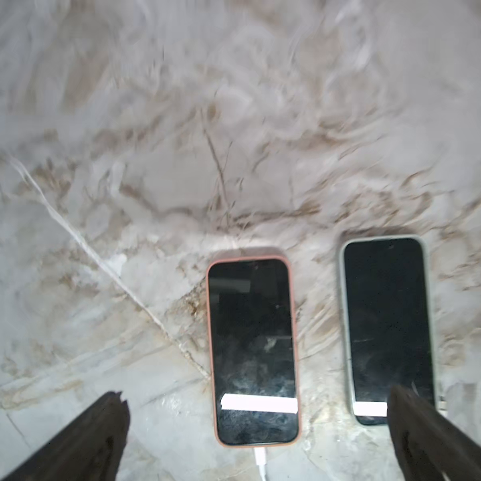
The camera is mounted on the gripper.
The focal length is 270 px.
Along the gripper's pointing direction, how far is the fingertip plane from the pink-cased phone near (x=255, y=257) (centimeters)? about 13.9 cm
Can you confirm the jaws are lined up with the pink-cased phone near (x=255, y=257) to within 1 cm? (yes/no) no
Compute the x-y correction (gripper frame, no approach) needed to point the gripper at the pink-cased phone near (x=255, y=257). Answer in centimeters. 0.2 cm to the left and 2.1 cm down
